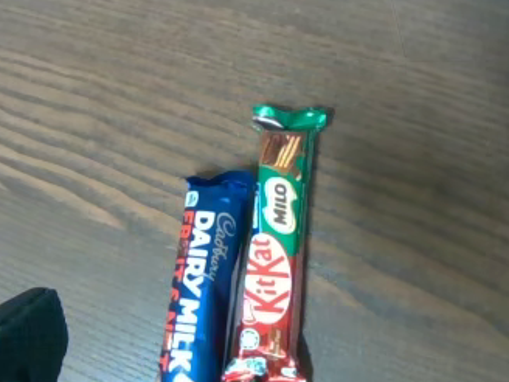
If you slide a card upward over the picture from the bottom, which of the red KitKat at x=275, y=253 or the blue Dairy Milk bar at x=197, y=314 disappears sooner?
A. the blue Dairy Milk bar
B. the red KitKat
A
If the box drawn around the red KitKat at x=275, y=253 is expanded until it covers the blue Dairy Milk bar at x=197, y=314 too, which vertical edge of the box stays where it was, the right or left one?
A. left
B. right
B
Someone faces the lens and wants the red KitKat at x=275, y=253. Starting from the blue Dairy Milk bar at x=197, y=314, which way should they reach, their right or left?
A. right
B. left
B
